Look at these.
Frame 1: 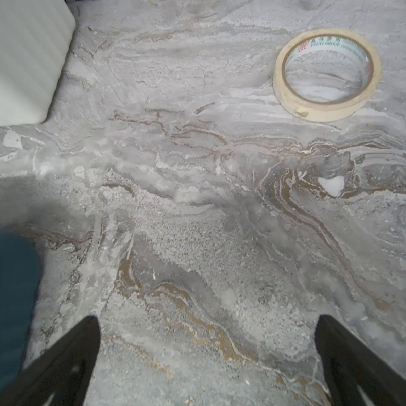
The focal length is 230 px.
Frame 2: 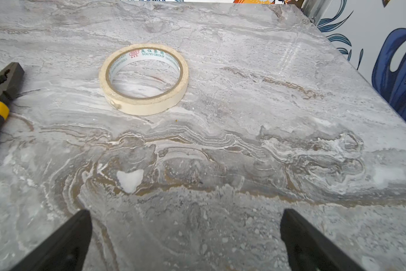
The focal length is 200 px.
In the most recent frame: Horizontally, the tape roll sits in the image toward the left.
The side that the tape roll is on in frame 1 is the right.
